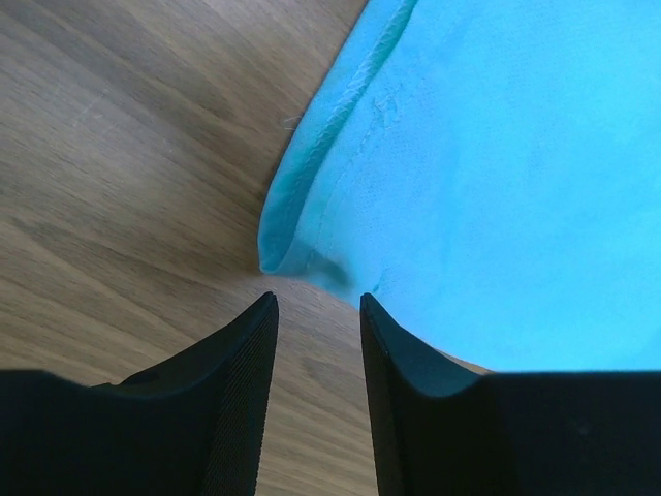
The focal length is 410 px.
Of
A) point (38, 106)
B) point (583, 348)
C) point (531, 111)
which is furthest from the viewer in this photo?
point (583, 348)

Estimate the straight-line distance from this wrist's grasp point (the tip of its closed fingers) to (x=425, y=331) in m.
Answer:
0.067

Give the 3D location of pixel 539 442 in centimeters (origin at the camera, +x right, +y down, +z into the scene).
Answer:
(1.5, 1.4, 3.0)

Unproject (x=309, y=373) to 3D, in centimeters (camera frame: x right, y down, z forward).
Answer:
(-1.1, 5.6, 18.8)

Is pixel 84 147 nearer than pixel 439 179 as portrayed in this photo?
Yes

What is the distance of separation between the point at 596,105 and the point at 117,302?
0.204 metres

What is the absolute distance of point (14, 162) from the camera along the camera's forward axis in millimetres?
127

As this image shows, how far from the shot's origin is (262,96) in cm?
13.4

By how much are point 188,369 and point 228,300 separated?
8.4 centimetres

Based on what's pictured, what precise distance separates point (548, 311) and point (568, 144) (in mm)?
85

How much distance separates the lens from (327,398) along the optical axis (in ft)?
0.646

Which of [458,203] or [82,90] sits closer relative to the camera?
[82,90]

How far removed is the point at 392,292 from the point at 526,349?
9.0cm

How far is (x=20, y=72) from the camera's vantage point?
0.117 meters

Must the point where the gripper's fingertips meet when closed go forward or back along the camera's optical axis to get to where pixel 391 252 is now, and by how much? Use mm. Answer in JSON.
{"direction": "forward", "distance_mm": 19}

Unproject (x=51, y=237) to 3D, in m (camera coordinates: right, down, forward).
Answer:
(-0.097, -0.005, 0.138)

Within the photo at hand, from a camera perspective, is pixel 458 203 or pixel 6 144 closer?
pixel 6 144

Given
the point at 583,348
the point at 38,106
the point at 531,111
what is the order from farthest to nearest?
the point at 583,348, the point at 531,111, the point at 38,106

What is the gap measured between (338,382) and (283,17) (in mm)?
154

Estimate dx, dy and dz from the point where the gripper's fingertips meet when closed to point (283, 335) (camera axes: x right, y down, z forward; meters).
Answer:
(-0.015, 0.017, 0.027)

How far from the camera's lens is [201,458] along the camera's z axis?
0.221 ft

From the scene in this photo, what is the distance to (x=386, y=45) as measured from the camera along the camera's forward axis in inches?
5.30

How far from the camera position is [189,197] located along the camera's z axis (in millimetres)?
143

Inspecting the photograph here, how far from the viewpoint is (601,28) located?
0.148 meters

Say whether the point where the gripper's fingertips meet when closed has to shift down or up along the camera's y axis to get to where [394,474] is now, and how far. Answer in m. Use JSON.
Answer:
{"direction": "down", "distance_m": 0.019}

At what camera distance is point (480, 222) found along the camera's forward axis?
0.172m
